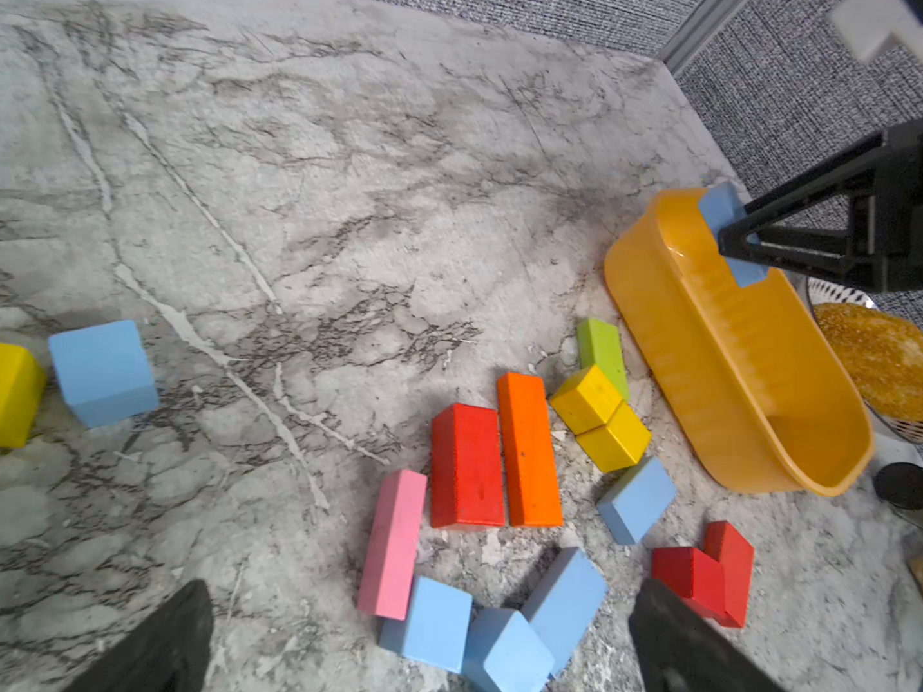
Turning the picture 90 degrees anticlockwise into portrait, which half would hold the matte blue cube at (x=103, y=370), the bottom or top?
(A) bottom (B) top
A

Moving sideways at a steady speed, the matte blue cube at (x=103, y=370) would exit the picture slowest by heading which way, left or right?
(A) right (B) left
A

